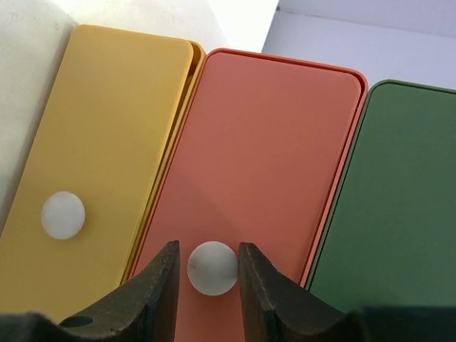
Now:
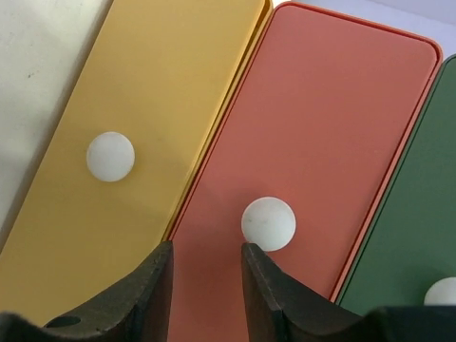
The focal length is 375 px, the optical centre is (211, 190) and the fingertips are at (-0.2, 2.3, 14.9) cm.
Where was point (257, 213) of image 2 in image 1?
[200, 259]
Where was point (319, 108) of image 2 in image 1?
[256, 150]
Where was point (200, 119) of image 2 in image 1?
[145, 167]
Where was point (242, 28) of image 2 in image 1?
[175, 79]
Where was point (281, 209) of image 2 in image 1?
[223, 253]
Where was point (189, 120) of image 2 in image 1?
[134, 171]
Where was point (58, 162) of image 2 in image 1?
[19, 225]
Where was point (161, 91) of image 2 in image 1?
[107, 148]
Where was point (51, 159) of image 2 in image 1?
[12, 222]
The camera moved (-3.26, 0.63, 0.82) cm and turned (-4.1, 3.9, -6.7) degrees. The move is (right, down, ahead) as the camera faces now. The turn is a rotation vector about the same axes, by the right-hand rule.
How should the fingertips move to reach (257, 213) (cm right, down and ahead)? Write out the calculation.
Same point in image 1: (200, 259)
Lens distortion: small
Without the rotation = (200, 259) rotated by (4.1, -3.9, 6.7) degrees = (168, 229)
Parallax in x = 168 − 257 = -89 px
Pixels from centre = 168 − 211 = -43 px
Depth = (focal length × move right − pixels from centre × move ahead) ÷ parallax = (375 × (-3.26) − (-43) × 0.82) ÷ (-89) = (-1222.5 − (-35.26)) ÷ (-89) = -1187.24 ÷ (-89) = 13.3 cm
Right of the camera = (x − centre x) × depth ÷ focal length = (257 − 211) × 13.3 ÷ 375 = 1.6 cm
Down from the camera = (y − centre y) × depth ÷ focal length = (213 − 190) × 13.3 ÷ 375 = 0.8 cm
From the fingertips = (right, down, depth) − fingertips = (1.6, 0.8, 13.3) − (-0.2, 2.3, 14.9) = (1.8, -1.5, -1.6) cm
Between the fingers? no
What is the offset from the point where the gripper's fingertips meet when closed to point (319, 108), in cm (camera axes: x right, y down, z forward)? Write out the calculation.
Same point in image 1: (256, 150)
Lens distortion: small
Without the rotation = (256, 150) rotated by (4.1, -3.9, 6.7) degrees = (237, 127)
Parallax in x = 237 − 319 = -82 px
Pixels from centre = 237 − 211 = 26 px
Depth = (focal length × move right − pixels from centre × move ahead) ÷ parallax = (375 × (-3.26) − 26 × 0.82) ÷ (-82) = (-1222.5 − 21.32) ÷ (-82) = -1243.82 ÷ (-82) = 15.2 cm
Right of the camera = (x − centre x) × depth ÷ focal length = (319 − 211) × 15.2 ÷ 375 = 4.4 cm
Down from the camera = (y − centre y) × depth ÷ focal length = (108 − 190) × 15.2 ÷ 375 = -3.3 cm
From the fingertips = (right, down, depth) − fingertips = (4.4, -3.3, 15.2) − (-0.2, 2.3, 14.9) = (4.6, -5.6, 0.3) cm
Between the fingers? no
